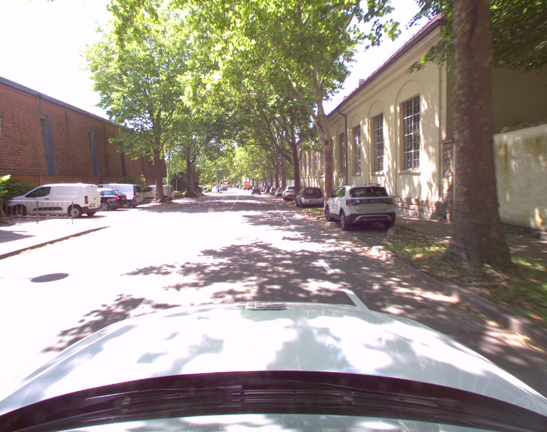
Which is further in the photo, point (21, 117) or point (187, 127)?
point (187, 127)

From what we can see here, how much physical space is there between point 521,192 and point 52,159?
80.4ft

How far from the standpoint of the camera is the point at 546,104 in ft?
37.1

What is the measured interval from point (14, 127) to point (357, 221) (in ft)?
63.6

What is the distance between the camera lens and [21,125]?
1679 centimetres

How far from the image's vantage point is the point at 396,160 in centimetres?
1516

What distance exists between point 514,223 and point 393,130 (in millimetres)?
8054

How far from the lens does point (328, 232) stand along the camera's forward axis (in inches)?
411

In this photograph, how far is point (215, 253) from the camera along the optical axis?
7.23 m

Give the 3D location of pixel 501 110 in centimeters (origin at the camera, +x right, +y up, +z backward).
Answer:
(831, 386, -1121)

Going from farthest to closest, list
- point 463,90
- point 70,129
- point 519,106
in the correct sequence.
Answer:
point 70,129
point 519,106
point 463,90

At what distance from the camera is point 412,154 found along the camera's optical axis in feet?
45.8

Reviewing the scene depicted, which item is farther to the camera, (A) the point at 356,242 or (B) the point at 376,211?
(B) the point at 376,211

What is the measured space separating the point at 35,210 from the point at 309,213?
12927mm

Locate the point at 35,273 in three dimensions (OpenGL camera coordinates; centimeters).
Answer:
(-454, -107, -565)

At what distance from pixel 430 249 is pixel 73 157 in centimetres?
2431

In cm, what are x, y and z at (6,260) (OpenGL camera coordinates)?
(-614, -101, -675)

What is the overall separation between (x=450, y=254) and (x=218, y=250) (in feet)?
16.1

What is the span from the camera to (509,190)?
28.0 feet

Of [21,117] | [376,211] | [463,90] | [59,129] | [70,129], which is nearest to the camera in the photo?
[463,90]

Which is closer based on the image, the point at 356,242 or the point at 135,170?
the point at 356,242

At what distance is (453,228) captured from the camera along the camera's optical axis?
5364mm

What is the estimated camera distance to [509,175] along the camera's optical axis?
846 centimetres
